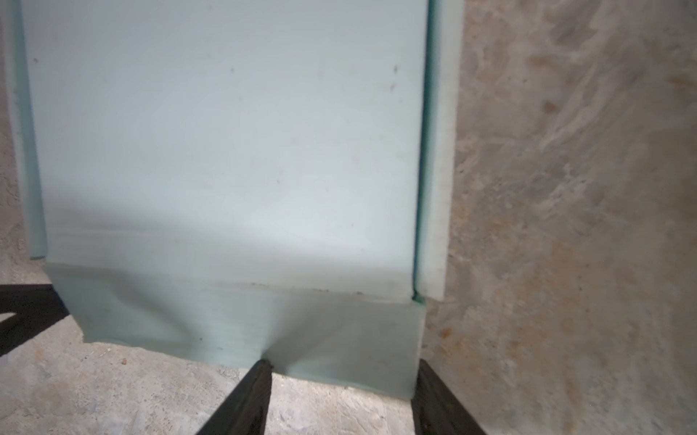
Give the depth of point column 484, row 411 relative to the camera. No need to be exact.
Answer: 103 millimeters
Can you see whether point column 581, row 287 or point column 316, row 58 is farther from the camera?
Answer: Point column 581, row 287
What is the depth value of point column 302, row 387? No need to be exact.
Answer: 120 millimeters
For this image, determine the depth of point column 463, row 361. No need to be exact.
Answer: 104 millimeters
How far into the scene is point column 84, row 256, counting from the camera? No need to be exact.
Answer: 91 millimeters
need distance point column 581, row 287 to point column 84, row 256
No need to be exact.
Answer: 190 millimeters
